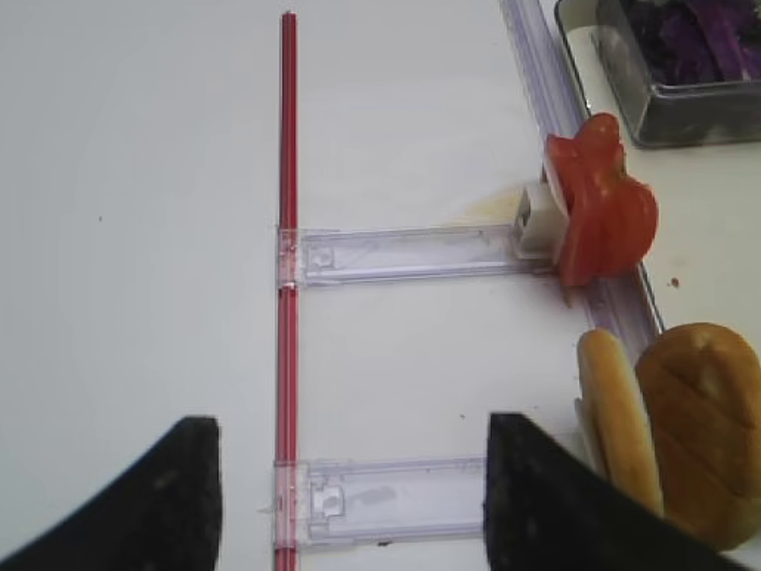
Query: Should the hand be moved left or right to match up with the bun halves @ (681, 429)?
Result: right
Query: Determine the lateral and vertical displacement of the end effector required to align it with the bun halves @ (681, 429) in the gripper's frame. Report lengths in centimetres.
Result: right by 13.2; down by 8.3
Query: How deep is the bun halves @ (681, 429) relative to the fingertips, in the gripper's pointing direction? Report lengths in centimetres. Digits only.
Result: 14.5
